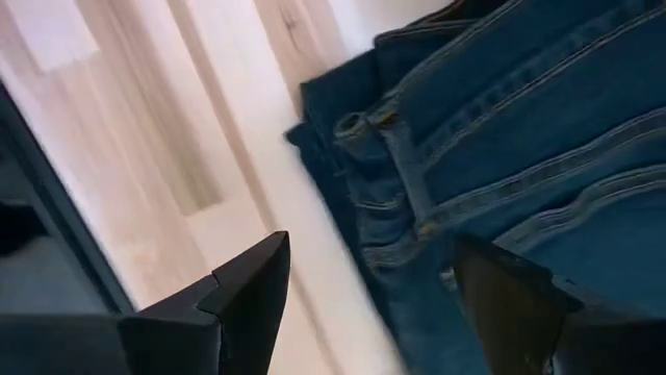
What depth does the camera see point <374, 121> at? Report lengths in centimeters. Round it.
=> 16
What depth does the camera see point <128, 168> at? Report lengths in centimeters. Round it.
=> 19
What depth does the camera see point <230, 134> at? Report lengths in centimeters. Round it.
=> 19
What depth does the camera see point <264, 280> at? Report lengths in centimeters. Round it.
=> 8
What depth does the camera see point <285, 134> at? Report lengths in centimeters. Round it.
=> 19
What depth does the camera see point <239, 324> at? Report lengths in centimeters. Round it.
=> 7
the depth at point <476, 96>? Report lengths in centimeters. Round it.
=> 15
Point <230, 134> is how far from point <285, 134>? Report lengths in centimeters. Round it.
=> 3
